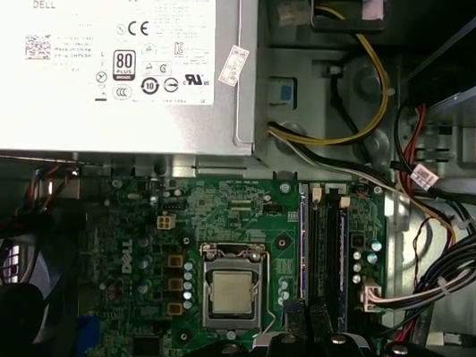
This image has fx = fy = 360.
> I'm curious how wide the CPU socket is.
Approximately 43mm
> Could you tell me how long the CPU socket is in the real world?
Approximately 66mm
